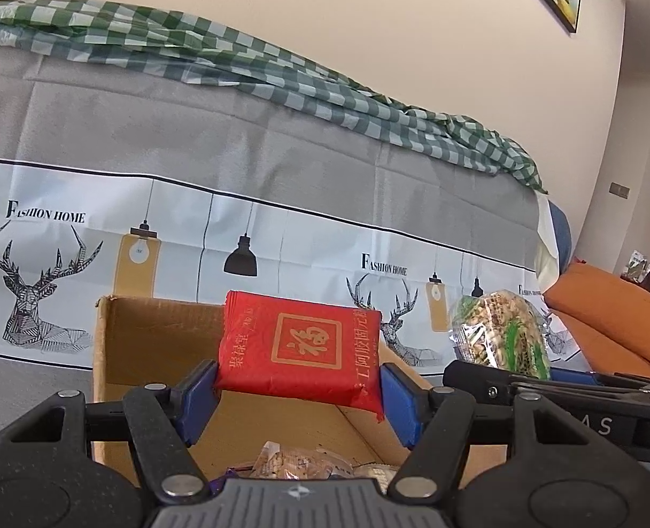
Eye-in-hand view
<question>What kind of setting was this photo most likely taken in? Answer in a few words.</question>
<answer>Indoors, in a home-like room</answer>
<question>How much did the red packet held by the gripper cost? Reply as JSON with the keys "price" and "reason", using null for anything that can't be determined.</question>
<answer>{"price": null, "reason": "No price can be seen in the photo, so the cost can't be told."}</answer>
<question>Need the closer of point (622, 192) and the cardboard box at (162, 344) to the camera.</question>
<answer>The cardboard box at (162, 344).</answer>
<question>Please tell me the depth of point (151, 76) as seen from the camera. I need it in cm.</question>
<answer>Approximately 51.0 cm.</answer>
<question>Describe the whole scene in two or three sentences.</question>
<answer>A black gripper with blue pads holds a red packet with gold Chinese characters in front of an open cardboard box that has more packaged items inside. Behind it hangs a grey and white cloth printed with deer heads and lamps, with green checked fabric along its top. To the right are another clear-wrapped packet, part of a second black device and some orange cushioned furniture.</answer>
